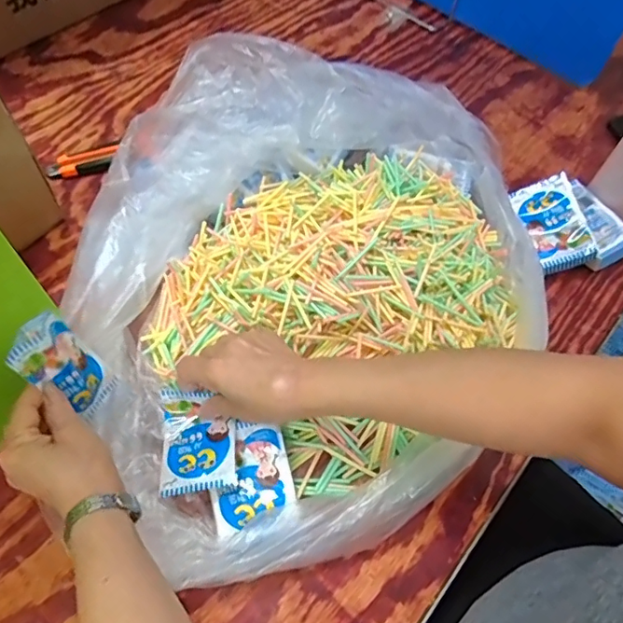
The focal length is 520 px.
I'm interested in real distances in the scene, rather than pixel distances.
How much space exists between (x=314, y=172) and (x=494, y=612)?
0.485 m

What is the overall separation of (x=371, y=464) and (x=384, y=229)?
0.240m

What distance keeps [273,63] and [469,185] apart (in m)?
0.262

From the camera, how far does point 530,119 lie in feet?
2.485

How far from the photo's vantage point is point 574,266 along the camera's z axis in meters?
0.586

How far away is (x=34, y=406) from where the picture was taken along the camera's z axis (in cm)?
41.9

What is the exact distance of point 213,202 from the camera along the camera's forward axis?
58.4 centimetres

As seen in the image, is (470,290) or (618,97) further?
(618,97)

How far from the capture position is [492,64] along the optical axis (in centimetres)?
81.8

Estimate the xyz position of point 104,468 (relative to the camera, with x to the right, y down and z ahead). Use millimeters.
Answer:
(-158, 121, 399)

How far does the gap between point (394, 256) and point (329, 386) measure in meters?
0.204

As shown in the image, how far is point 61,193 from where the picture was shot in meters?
0.649

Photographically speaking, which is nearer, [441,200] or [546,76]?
[441,200]

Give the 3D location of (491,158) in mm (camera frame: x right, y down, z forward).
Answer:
(210, -179, 606)

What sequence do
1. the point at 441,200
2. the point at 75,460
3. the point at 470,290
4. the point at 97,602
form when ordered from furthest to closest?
the point at 441,200 → the point at 470,290 → the point at 75,460 → the point at 97,602

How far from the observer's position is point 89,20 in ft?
2.701

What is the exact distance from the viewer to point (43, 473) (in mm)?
384

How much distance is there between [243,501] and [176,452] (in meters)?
0.074

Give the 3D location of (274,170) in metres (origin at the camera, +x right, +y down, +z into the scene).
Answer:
(-0.045, -0.174, 0.642)

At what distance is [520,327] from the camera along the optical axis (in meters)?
0.514

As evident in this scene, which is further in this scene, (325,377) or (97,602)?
(325,377)

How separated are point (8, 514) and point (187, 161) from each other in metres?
0.389

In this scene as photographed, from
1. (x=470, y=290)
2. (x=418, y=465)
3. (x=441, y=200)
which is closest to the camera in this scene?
(x=418, y=465)
